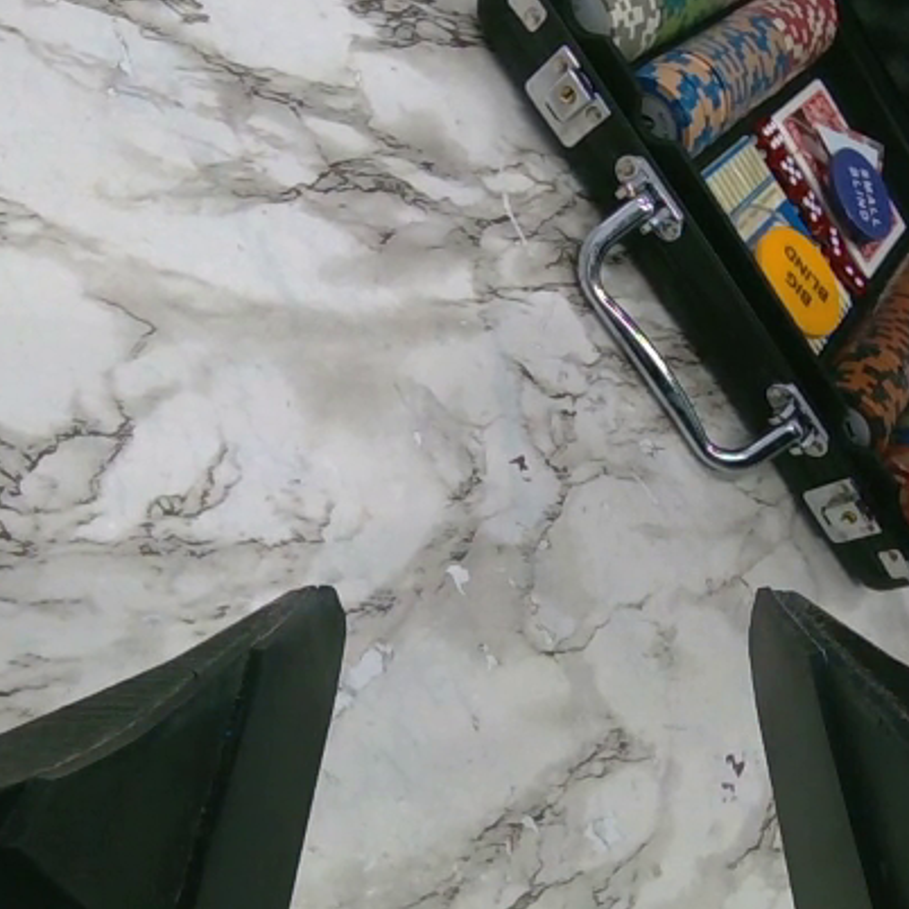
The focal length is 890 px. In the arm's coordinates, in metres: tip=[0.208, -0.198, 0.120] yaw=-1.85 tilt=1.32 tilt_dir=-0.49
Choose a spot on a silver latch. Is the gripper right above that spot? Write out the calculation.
Silver latch: pixel (559, 87)
Where the gripper would land: (288, 689)
Offset right in the picture ~ 0.058 m
Offset up in the picture ~ 0.214 m
Picture right, in the arm's axes = (cos(yaw), sin(yaw)) = (cos(-1.85), sin(-1.85)) = (-0.276, -0.961)
Picture up, in the arm's axes = (-sin(yaw), cos(yaw)) = (0.961, -0.276)
Move = offset right * picture right + offset up * picture up = 0.058 * (-0.276, -0.961) + 0.214 * (0.961, -0.276) = (0.190, -0.115) m
Goal = tip + move = (0.208, -0.198) + (0.190, -0.115) = (0.398, -0.313) m
Distance to move = sqrt(0.190**2 + (-0.115)**2) = 0.222 m
Lined up (within 0.02 m)? 0.222 >= 0.02, so no
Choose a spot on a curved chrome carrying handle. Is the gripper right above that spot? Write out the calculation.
Curved chrome carrying handle: pixel (650, 206)
Where the gripper would land: (288, 689)
Offset right in the picture ~ 0.098 m
Offset up in the picture ~ 0.180 m
Picture right, in the arm's axes = (cos(yaw), sin(yaw)) = (cos(-1.85), sin(-1.85)) = (-0.276, -0.961)
Picture up, in the arm's axes = (-sin(yaw), cos(yaw)) = (0.961, -0.276)
Move = offset right * picture right + offset up * picture up = 0.098 * (-0.276, -0.961) + 0.180 * (0.961, -0.276) = (0.146, -0.144) m
Goal = tip + move = (0.208, -0.198) + (0.146, -0.144) = (0.354, -0.342) m
Distance to move = sqrt(0.146**2 + (-0.144)**2) = 0.205 m
Lined up (within 0.02 m)? 0.205 >= 0.02, so no
